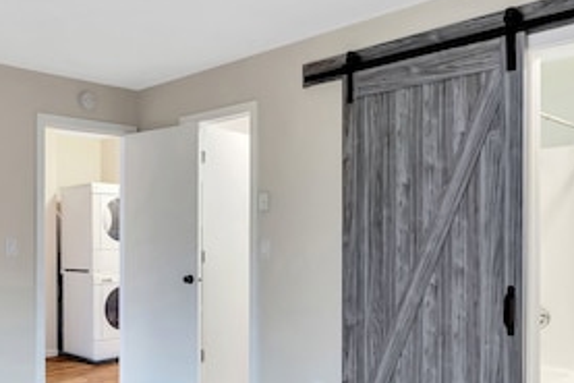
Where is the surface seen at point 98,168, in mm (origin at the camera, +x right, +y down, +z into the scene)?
(-2175, -268, 6770)

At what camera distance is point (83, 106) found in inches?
176

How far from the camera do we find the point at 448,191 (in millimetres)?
3199

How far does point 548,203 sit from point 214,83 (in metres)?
2.27

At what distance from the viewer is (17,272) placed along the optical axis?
12.9 ft

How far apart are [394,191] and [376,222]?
19 centimetres

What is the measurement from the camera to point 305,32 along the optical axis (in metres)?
3.74

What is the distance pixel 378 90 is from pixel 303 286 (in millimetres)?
1197

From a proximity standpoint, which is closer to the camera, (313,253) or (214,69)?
(313,253)

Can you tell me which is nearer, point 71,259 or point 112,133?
point 112,133

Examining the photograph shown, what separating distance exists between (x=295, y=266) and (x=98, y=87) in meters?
2.13

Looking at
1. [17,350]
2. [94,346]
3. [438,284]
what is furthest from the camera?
[94,346]

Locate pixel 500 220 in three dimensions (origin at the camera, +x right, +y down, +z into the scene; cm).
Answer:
(93, 14, 304)

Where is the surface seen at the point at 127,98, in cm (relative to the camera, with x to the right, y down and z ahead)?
(-130, -76, 483)

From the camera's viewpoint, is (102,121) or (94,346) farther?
(94,346)

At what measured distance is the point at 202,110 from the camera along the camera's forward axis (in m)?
4.41

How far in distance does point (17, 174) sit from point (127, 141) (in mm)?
1019

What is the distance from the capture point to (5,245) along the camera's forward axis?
152 inches

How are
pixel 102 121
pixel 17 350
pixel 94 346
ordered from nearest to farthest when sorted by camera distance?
pixel 17 350 → pixel 102 121 → pixel 94 346

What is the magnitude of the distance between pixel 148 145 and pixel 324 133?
1.57m

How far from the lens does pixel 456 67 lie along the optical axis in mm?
3215

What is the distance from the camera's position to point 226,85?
4263mm

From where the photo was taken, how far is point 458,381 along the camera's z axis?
314 centimetres
